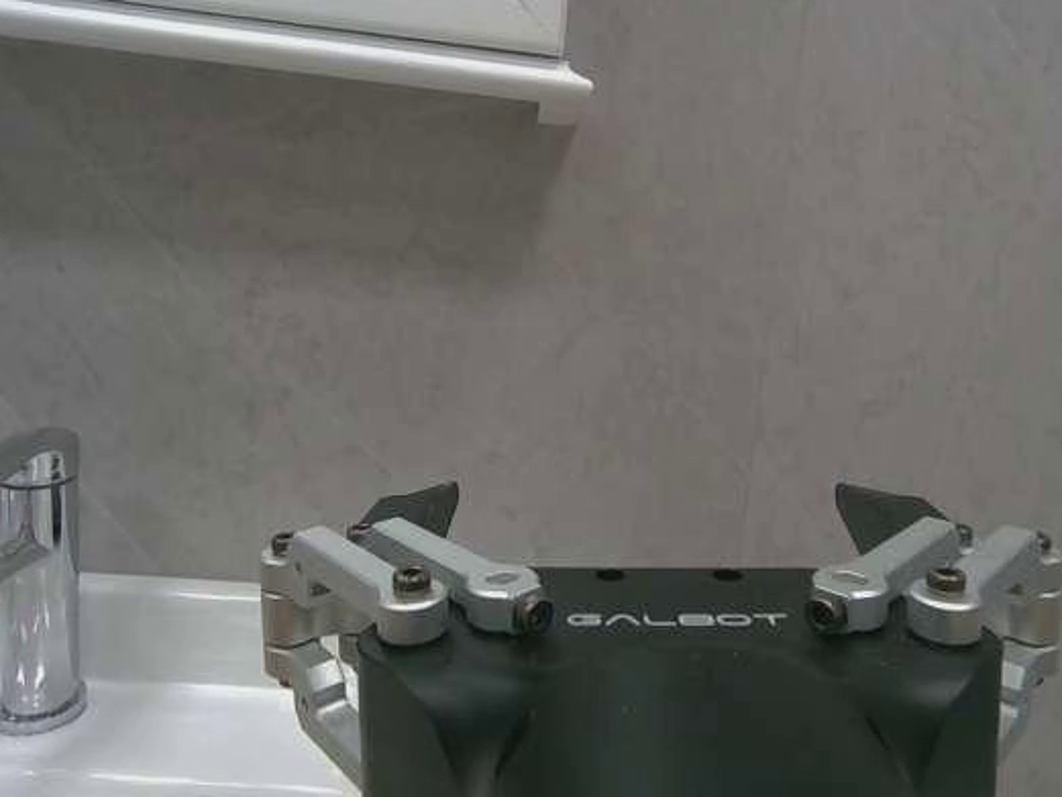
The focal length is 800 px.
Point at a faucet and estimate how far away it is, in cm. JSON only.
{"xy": [33, 467], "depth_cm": 46.7}
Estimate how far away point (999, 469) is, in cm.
60.7
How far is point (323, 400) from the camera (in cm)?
56.6
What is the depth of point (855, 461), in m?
0.60
